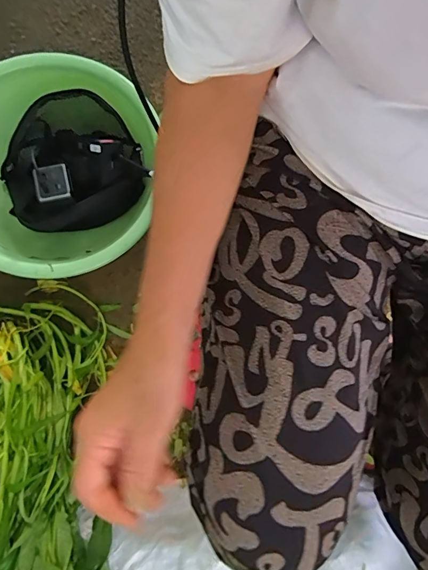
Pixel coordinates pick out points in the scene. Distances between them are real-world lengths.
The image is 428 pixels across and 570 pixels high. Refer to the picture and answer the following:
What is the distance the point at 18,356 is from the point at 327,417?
0.47 meters

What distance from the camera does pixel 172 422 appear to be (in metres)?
0.28

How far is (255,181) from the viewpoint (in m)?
0.34

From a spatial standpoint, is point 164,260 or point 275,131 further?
point 275,131

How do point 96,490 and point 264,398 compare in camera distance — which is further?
point 264,398

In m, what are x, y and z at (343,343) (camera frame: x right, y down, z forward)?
(0.101, 0.045, 0.320)

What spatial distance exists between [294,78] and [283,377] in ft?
0.73

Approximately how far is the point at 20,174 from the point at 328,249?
23.41 inches

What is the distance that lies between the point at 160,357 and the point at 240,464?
0.11m

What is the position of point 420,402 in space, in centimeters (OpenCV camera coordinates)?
(18.8, 10.6, 37.7)

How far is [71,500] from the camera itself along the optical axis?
0.57m

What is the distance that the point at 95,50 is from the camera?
78.8 cm

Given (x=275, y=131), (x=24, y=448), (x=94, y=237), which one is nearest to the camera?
(x=275, y=131)

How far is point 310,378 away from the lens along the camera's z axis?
30.8cm

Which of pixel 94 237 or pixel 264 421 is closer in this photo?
pixel 264 421

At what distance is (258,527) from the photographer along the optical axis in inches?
12.02

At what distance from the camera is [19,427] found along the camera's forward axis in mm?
555

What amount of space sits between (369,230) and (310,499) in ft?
0.69

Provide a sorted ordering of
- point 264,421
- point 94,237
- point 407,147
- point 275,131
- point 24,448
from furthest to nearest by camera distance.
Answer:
point 94,237 → point 24,448 → point 275,131 → point 264,421 → point 407,147

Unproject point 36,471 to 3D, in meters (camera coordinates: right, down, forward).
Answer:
(-0.236, 0.248, 0.548)

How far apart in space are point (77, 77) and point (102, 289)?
0.36 m

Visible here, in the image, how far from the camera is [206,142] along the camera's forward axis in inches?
11.87

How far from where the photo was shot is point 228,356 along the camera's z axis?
320 mm
